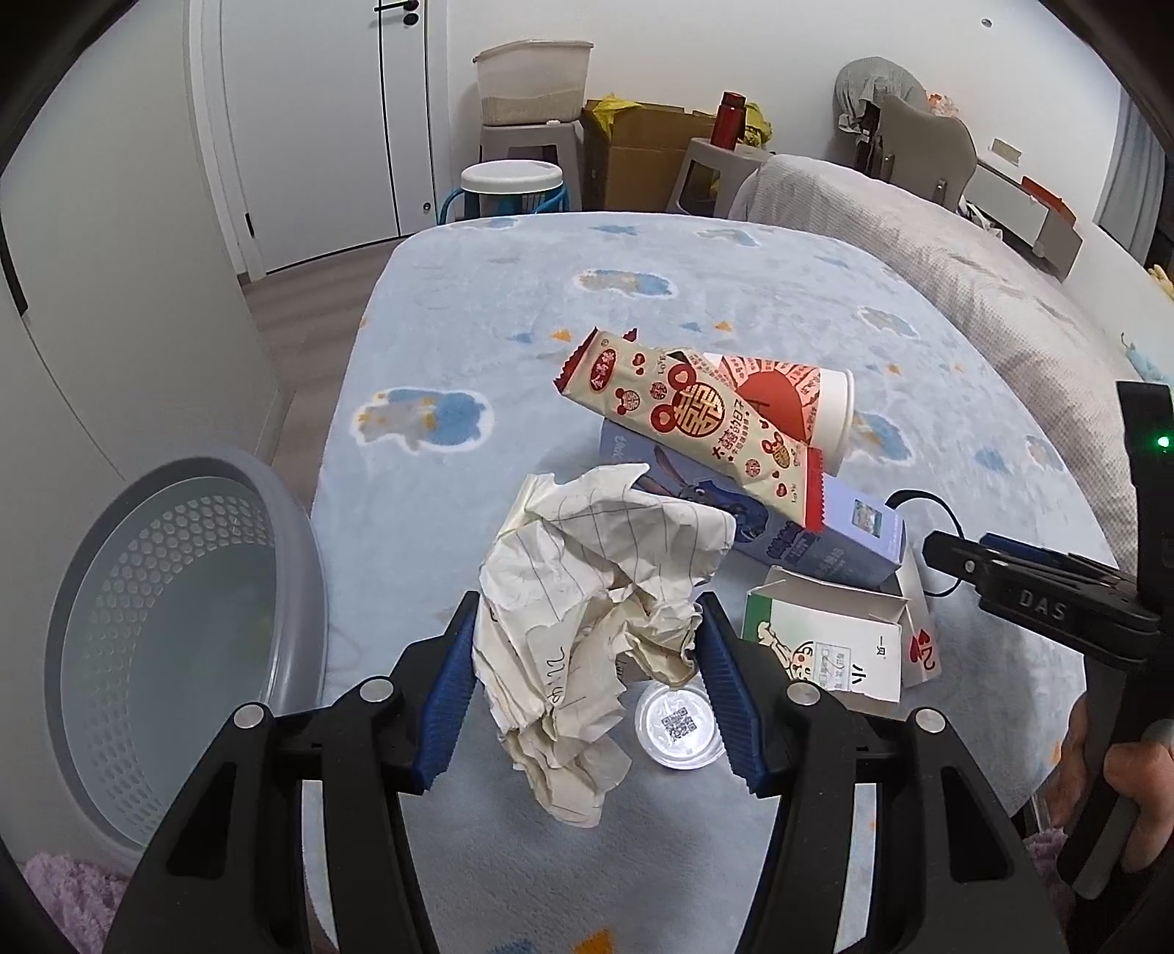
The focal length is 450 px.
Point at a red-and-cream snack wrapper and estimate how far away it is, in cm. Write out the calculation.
Position in the image: (666, 395)
Endpoints: (688, 455), (728, 384)
Size in the image = √((728 - 688)² + (455 - 384)²) = 81 px
True size ≈ 3.3 cm
Depth = focal length · true size / size in the image = 450 · 3.3 / 81 = 18.3 cm
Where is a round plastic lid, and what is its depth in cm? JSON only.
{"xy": [679, 733], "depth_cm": 15.9}
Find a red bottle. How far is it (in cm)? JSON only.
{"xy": [723, 124], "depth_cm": 88.1}
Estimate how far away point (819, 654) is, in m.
0.16
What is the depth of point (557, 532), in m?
0.11
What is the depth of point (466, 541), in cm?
20.7
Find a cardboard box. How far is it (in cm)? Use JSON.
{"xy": [629, 170], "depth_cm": 115.1}
